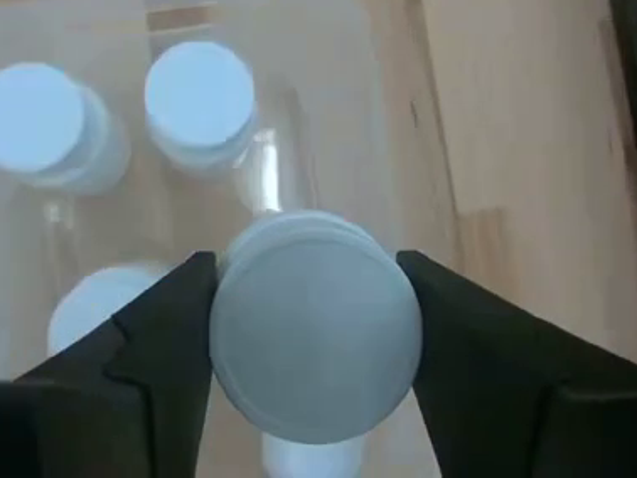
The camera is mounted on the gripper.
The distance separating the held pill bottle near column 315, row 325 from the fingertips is 22 mm.
